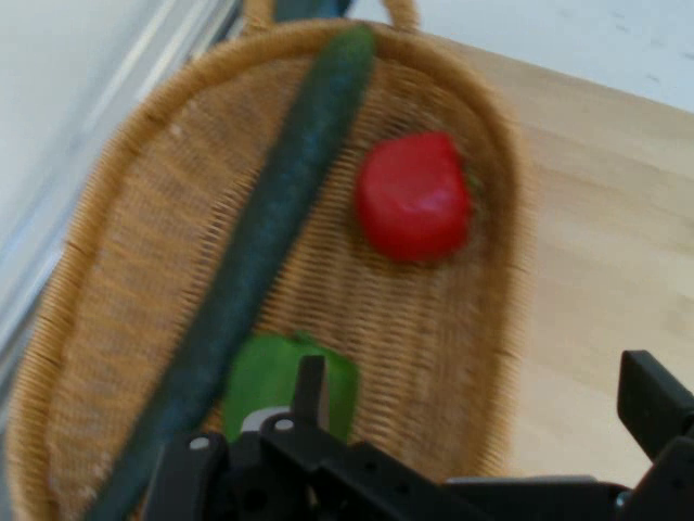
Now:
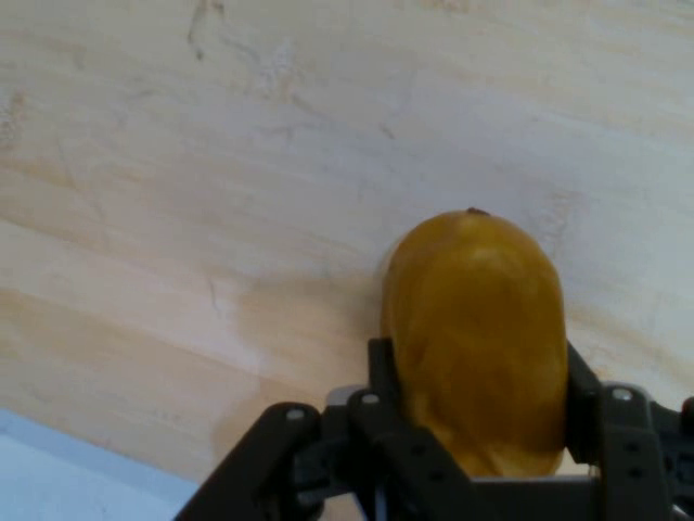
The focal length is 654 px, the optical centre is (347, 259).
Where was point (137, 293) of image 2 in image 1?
out of view
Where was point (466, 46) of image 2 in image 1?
out of view
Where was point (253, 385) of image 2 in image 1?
out of view
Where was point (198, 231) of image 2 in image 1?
out of view
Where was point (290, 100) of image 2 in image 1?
out of view
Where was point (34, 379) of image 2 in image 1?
out of view
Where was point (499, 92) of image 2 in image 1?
out of view
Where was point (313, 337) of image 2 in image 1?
out of view
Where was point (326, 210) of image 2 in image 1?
out of view
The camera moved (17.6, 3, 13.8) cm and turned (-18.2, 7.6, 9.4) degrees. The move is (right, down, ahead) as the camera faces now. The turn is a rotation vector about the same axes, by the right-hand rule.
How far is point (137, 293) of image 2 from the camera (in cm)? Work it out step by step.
Same point in image 1: out of view, so can't triangulate
Depth ≈ 25.5 cm
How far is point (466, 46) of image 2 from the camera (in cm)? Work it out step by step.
Same point in image 1: out of view, so can't triangulate
Depth ≈ 23.9 cm
